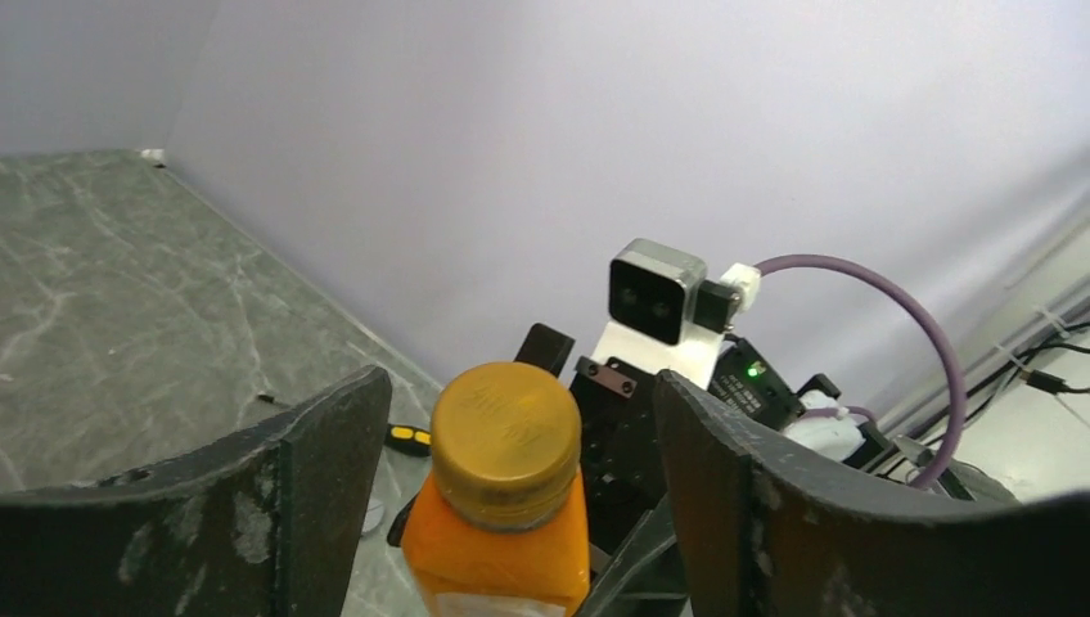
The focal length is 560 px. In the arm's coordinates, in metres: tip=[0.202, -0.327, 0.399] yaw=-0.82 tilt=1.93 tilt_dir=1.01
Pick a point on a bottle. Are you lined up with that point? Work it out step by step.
Bottle: pixel (494, 540)
Where the gripper would land if lowered vertically: (518, 380)
Error right in the picture ~ 0.018 m, ignoring height (the point only appears left of the landing spot because of the viewpoint)
Error up in the picture ~ -0.017 m
Picture right, in the arm's axes = (cos(yaw), sin(yaw)) = (cos(-0.82), sin(-0.82)) = (0.682, -0.731)
Picture up, in the arm's axes = (-sin(yaw), cos(yaw)) = (0.731, 0.682)
Move = error right * picture right + error up * picture up = 0.018 * (0.682, -0.731) + (-0.017) * (0.731, 0.682) = (0.000, -0.025) m
New position = tip + move = (0.202, -0.327) + (0.000, -0.025) = (0.202, -0.352) m
Distance to move = sqrt(0.000**2 + (-0.025)**2) = 0.025 m
Lined up (within 0.02 m)? 0.025 >= 0.02, so no
